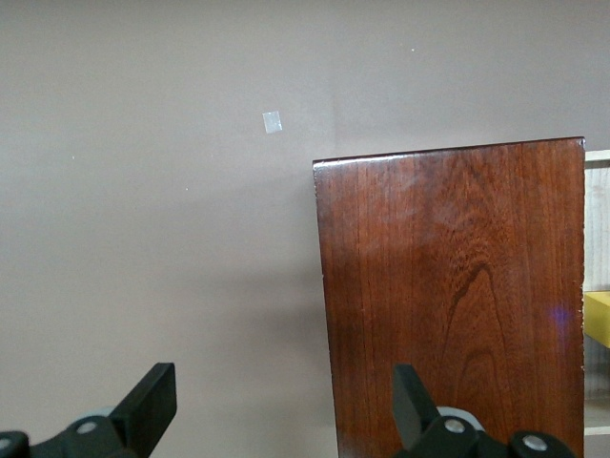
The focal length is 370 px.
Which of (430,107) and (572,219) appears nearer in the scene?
(572,219)

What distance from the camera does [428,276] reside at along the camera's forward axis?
1.184ft

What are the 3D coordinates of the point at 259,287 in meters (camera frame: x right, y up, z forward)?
(-0.076, -0.085, 0.580)

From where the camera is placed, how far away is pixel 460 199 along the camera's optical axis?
1.151 ft

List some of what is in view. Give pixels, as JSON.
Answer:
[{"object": "yellow block", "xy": [599, 320]}]

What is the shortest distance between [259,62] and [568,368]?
53.7cm

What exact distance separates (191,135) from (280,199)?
16.5 cm

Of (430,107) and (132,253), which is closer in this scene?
(430,107)

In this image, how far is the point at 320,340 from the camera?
0.59 meters

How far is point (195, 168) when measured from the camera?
55.9 centimetres

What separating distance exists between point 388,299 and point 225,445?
1.452 feet

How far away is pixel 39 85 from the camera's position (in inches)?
21.59

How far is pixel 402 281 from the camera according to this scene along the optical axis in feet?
1.19

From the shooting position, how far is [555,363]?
37.1cm

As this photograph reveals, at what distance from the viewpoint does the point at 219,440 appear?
0.62 m

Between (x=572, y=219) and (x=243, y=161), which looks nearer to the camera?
(x=572, y=219)

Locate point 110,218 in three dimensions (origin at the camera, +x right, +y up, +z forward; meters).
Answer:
(-0.308, 0.023, 0.572)

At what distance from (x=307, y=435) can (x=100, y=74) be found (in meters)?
0.65
